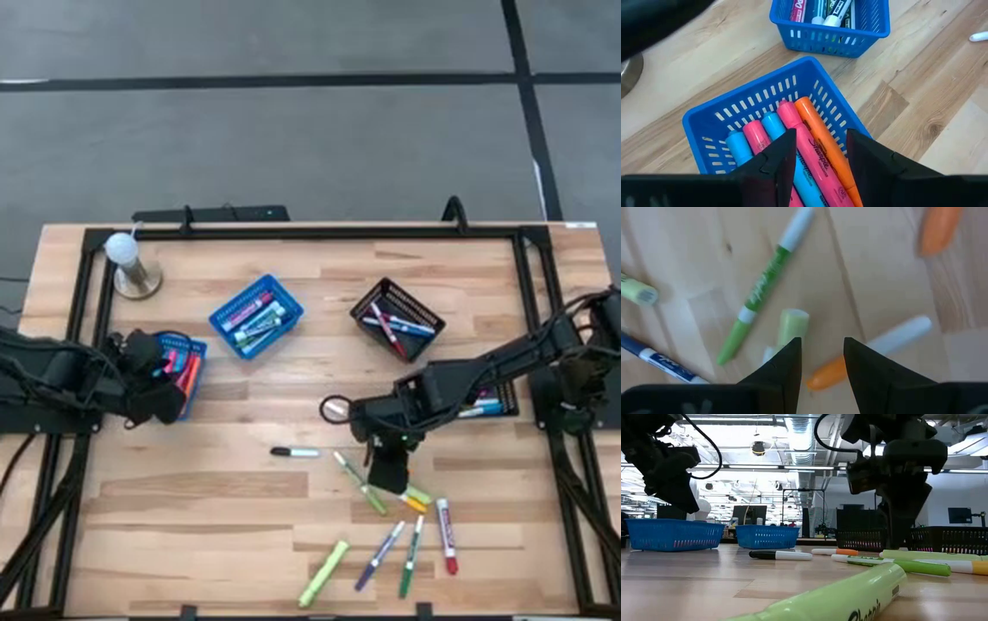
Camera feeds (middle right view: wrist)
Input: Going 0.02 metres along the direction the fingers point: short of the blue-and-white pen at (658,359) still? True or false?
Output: True
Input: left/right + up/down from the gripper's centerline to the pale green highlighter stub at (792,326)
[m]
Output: 0.019 metres left, 0.002 metres up
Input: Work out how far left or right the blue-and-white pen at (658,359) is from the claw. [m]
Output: 0.146 metres left
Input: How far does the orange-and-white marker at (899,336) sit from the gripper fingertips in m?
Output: 0.049 metres
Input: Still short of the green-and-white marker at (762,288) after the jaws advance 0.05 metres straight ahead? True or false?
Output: False
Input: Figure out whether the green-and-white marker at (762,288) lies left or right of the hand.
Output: Left
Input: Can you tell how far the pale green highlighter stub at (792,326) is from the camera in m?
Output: 0.126 metres
